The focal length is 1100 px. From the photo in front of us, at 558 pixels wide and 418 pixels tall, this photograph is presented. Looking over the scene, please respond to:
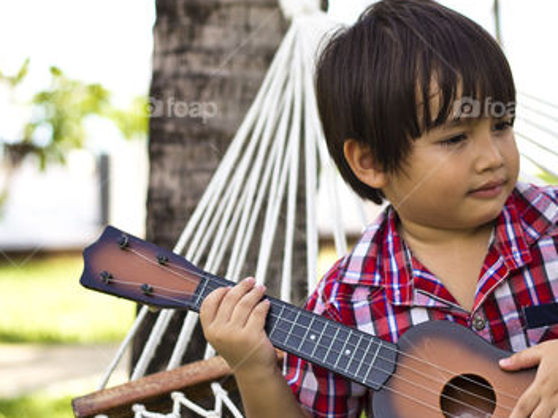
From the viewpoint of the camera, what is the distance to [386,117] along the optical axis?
132 cm

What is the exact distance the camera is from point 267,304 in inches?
51.0

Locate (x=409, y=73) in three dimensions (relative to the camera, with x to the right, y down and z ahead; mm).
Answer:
(155, -161, 1298)

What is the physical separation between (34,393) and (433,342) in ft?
8.82

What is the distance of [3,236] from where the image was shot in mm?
7589

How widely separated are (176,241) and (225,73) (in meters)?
0.26

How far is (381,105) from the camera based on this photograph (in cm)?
133

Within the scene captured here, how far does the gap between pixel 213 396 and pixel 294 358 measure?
15 cm

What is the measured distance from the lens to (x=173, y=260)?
136 cm

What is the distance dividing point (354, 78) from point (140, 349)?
0.57 meters

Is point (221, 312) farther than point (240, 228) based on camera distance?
No

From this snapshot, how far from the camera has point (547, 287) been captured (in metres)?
1.34

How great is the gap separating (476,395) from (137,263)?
437mm

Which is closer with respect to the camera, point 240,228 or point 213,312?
point 213,312

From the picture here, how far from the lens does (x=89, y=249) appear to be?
1368mm

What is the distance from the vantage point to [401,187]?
1.35m

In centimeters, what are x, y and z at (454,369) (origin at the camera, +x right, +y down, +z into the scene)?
(20, 18, 123)

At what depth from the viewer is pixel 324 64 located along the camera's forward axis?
141cm

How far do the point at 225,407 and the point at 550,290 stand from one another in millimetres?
461

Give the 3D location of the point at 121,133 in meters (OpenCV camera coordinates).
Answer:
(-0.73, -0.36, 5.35)
